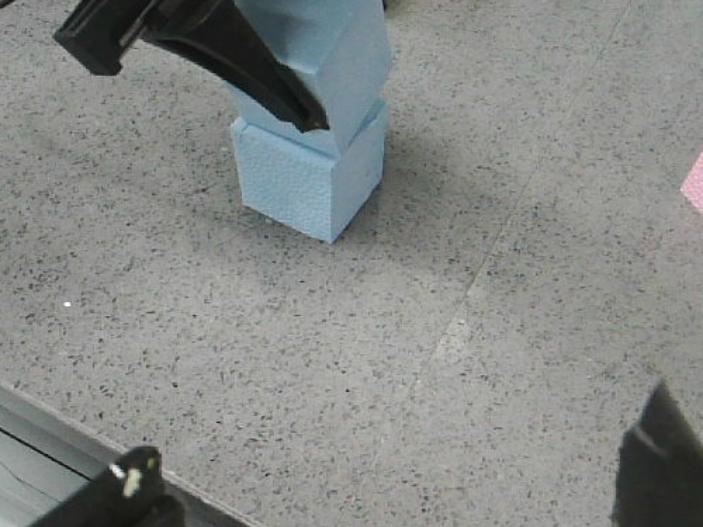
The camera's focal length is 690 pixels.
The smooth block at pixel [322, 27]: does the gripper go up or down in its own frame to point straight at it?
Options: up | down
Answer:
up
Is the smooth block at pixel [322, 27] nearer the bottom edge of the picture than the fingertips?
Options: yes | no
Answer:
no
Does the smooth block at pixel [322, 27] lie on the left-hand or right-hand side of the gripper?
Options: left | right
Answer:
left
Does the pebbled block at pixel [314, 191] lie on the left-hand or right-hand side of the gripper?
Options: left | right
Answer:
left
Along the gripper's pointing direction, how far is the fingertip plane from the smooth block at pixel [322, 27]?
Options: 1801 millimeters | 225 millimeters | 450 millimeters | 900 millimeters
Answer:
225 millimeters
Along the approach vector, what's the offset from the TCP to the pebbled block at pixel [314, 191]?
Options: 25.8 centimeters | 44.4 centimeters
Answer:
25.8 centimeters
